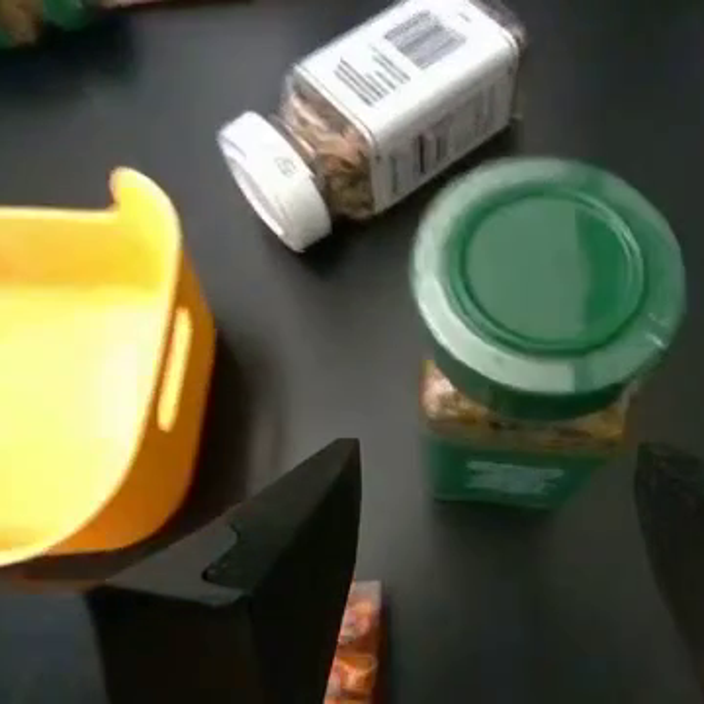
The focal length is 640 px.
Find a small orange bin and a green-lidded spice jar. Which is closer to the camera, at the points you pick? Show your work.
Small orange bin: at (2, 325), depth ≈ 21.7 cm
Green-lidded spice jar: at (546, 266), depth ≈ 10.3 cm
Depths: 10.3 < 21.7
Closer: green-lidded spice jar
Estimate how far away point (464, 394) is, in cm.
10.8
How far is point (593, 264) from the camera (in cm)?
10.3
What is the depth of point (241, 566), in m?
0.063
